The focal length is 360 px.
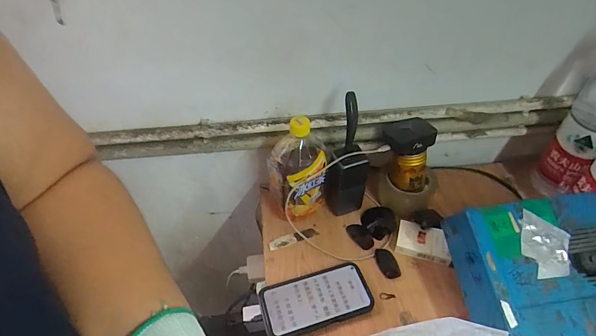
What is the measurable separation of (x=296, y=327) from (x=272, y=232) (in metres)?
0.169

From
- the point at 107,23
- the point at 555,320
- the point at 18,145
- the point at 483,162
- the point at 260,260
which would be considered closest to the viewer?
the point at 18,145

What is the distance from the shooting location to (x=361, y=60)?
50.9 cm

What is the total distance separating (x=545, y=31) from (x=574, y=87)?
0.215m

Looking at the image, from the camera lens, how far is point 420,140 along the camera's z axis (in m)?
0.593

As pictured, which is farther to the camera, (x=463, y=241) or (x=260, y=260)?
(x=260, y=260)

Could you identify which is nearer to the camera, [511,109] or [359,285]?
[359,285]

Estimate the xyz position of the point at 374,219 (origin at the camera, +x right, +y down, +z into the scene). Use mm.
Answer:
(142, 95, 669)

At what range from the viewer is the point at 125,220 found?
29.5 cm

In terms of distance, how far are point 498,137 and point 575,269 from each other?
316mm

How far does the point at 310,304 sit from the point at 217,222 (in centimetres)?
35.2

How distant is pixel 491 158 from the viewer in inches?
30.43

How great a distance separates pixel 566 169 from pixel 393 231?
0.331m

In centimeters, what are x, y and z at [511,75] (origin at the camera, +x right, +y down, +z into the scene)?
(36.1, -15.7, 61.1)

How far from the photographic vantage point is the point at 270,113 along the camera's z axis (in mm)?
622

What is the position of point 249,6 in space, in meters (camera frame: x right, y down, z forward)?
(-0.058, -0.194, 0.434)

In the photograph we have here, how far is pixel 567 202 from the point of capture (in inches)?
20.56

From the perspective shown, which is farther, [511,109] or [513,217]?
[511,109]

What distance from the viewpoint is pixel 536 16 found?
48.9cm

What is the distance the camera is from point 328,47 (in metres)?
0.479

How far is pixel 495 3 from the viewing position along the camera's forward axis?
16.79 inches

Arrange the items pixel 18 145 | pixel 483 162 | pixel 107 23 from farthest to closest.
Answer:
pixel 483 162, pixel 107 23, pixel 18 145

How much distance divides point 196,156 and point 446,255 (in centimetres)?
46.9
